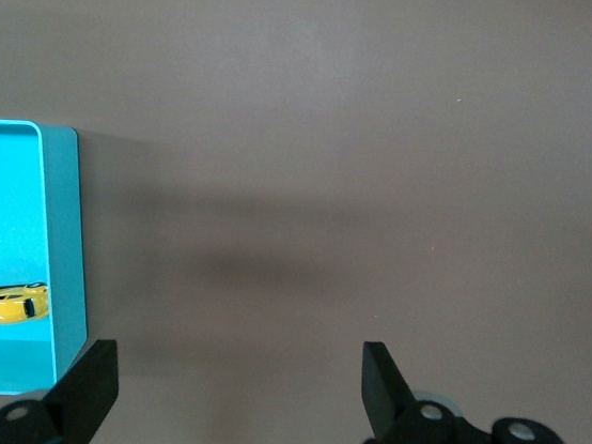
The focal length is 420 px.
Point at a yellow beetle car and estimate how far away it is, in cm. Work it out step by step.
Location: (11, 303)
Edges: (9, 287), (12, 323)
Span in pixels = √((12 − 9)² + (323 − 287)²) = 36 px
Real span ≈ 4.7 cm
Depth = focal length × real span / span in pixels = 420 × 4.7 / 36 = 54.8 cm
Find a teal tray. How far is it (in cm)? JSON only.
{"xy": [62, 241], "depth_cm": 49.0}
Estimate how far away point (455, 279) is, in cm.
56.2
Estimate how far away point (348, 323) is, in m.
0.576
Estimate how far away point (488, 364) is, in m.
0.587
